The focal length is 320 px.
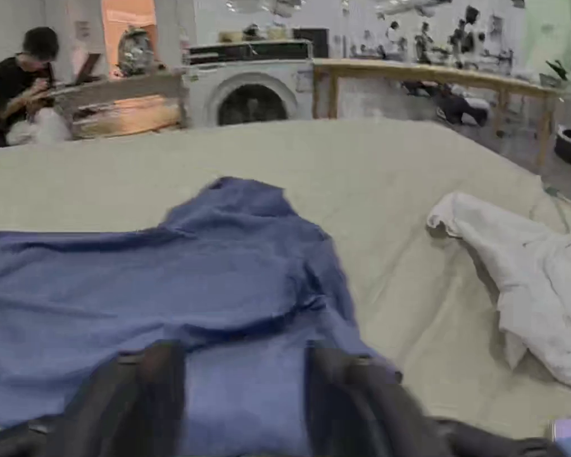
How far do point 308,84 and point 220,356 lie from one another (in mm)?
1412

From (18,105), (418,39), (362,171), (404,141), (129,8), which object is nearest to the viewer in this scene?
(362,171)

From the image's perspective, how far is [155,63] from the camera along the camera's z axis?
151.6cm

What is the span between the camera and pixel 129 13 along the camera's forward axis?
488.4 centimetres

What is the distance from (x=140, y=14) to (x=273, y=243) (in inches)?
269.93

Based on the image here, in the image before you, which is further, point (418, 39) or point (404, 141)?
point (418, 39)

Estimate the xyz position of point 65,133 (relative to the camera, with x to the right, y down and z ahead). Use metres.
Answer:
(-1.268, -0.543, 1.479)

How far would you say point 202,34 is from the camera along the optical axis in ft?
18.492

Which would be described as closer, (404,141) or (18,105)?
(404,141)

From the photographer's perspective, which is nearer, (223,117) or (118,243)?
(118,243)

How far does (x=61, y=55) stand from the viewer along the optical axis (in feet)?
14.594

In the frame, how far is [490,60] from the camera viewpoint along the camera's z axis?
10.669 feet

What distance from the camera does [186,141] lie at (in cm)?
81.7

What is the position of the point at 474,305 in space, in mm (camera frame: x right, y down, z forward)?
(202, 83, 297)

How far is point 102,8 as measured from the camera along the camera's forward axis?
471.6 cm

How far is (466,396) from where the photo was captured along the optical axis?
0.216 m

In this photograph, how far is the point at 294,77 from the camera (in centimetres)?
138.9

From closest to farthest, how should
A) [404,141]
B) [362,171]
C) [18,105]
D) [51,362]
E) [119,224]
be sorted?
[51,362], [119,224], [362,171], [404,141], [18,105]

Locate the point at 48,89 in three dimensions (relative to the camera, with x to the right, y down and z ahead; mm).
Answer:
(-1351, -799, 1361)

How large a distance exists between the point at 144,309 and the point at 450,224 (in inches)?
15.62

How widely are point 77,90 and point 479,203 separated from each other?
6.006 feet

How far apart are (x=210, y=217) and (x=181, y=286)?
0.110m

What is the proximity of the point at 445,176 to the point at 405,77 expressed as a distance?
1.104 metres
